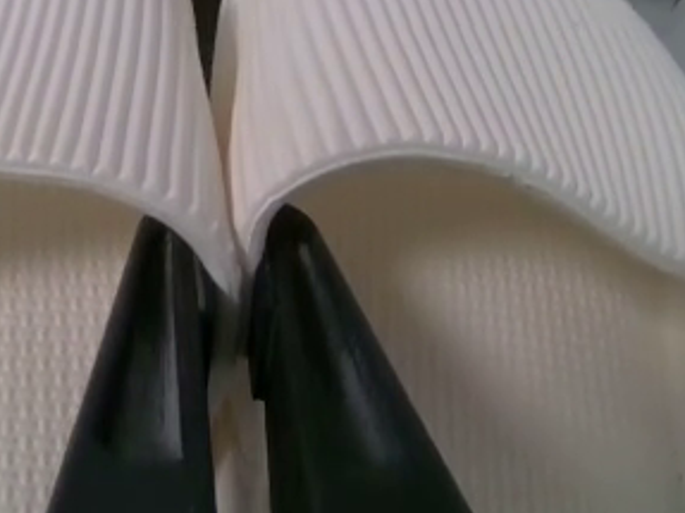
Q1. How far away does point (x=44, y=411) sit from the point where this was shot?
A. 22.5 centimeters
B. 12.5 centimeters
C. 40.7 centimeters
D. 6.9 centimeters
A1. B. 12.5 centimeters

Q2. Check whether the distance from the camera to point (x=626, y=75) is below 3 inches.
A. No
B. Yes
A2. A. No

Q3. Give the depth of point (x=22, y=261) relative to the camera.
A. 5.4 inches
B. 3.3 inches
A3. A. 5.4 inches

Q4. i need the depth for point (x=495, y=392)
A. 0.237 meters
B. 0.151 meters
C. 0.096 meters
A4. B. 0.151 meters

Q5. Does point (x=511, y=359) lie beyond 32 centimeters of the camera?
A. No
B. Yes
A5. A. No

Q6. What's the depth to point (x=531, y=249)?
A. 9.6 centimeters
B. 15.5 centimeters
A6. B. 15.5 centimeters

